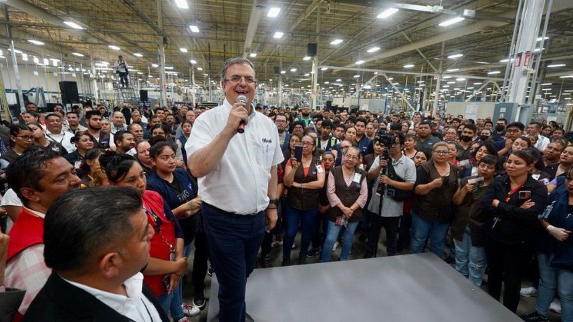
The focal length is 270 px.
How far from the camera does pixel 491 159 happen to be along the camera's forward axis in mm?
2672

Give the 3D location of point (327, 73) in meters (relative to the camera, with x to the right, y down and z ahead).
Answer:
(3.66, -7.64, 23.97)

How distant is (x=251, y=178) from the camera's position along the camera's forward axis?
1511 mm

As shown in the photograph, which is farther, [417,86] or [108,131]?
[417,86]

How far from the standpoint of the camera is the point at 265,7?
7251 millimetres

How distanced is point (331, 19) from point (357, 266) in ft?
38.7

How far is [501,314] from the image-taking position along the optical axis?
6.90ft

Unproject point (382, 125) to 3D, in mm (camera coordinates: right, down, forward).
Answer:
(2410, -878, 6817)

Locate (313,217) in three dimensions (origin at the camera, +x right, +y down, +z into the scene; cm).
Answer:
(31, 66, 315)

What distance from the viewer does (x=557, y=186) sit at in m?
2.72

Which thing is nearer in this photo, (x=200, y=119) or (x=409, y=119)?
(x=200, y=119)

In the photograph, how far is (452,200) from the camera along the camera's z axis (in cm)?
293

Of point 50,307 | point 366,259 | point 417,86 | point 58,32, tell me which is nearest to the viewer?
point 50,307

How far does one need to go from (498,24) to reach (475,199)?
894cm

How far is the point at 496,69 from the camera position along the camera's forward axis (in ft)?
62.7

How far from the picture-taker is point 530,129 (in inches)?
201

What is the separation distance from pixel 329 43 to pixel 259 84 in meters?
16.3

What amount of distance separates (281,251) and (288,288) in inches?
52.3

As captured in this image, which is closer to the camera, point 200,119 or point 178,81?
point 200,119

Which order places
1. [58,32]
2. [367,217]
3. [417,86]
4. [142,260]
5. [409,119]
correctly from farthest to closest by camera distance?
[417,86] → [58,32] → [409,119] → [367,217] → [142,260]

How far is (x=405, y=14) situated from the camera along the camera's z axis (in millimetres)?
10286

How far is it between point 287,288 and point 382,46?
1627 cm

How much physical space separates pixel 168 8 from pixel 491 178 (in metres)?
13.0
